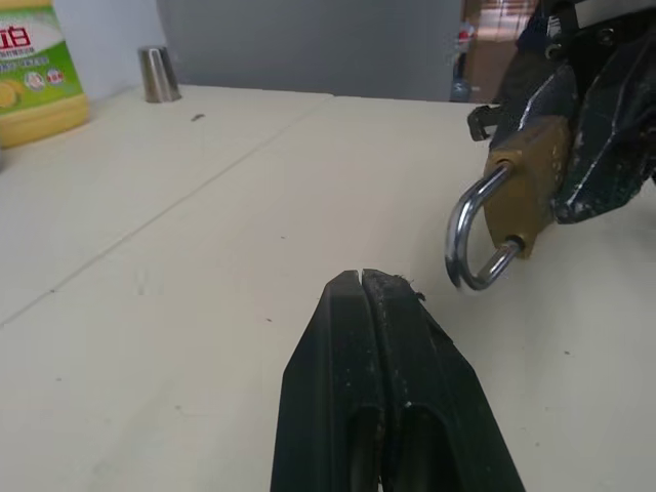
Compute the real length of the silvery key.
8 centimeters
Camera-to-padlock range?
9 centimeters
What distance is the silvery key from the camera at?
63 centimeters
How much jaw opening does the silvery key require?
4 centimeters
